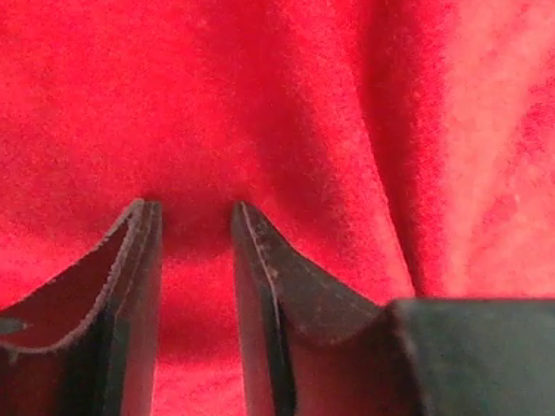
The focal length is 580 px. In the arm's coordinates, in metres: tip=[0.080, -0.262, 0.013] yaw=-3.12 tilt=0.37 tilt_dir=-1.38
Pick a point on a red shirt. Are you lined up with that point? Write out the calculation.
Red shirt: at (34, 9)
Going straight down, the gripper lands at: (197, 215)
Error right in the image ≈ -0.035 m
Error up in the image ≈ 0.054 m
Image right, in the arm's axes = (cos(yaw), sin(yaw)) = (cos(-3.12), sin(-3.12)) = (-1.000, -0.022)
Image up, in the arm's axes = (-sin(yaw), cos(yaw)) = (0.022, -1.000)
Move = error right × image right + error up × image up = -0.035 × (-1.000, -0.022) + 0.054 × (0.022, -1.000) = (0.036, -0.053) m
Target = tip + move = (0.080, -0.262) + (0.036, -0.053) = (0.116, -0.315) m
Length of the move = √(0.036² + (-0.053)²) = 0.064 m
Lined up (within 0.02 m)? 0.064 ≥ 0.02, so no
